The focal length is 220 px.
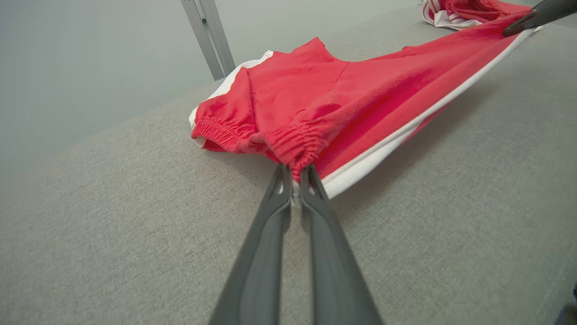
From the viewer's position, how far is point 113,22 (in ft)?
1.624

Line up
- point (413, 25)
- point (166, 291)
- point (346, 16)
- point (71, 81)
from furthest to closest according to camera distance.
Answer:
point (346, 16) > point (71, 81) > point (413, 25) > point (166, 291)

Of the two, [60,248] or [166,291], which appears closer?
[166,291]

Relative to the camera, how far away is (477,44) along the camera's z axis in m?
0.244

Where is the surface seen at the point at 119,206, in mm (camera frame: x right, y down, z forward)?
(-165, 51, 210)

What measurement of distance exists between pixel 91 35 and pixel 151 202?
53.4 cm

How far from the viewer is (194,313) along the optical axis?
0.466 ft

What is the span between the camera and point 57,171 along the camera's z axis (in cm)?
27.9

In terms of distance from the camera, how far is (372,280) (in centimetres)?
14.4

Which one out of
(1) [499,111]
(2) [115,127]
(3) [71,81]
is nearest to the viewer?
(1) [499,111]

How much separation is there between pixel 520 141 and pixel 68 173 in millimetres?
512

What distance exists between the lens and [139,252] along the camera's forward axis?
174 millimetres

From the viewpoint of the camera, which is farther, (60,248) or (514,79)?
(514,79)

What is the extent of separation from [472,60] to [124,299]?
14.17 inches

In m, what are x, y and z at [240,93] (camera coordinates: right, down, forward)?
(-0.055, -0.071, 0.254)

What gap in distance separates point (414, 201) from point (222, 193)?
16.4 cm

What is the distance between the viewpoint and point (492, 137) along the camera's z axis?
21.0 cm

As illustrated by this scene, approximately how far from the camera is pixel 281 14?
2.263 feet

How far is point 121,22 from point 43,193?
0.451 m

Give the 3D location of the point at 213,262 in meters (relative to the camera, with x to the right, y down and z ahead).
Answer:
(-0.055, 0.080, 0.162)

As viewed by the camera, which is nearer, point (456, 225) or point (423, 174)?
point (456, 225)

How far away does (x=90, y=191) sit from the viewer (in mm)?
234

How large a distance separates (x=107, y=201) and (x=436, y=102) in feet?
1.049
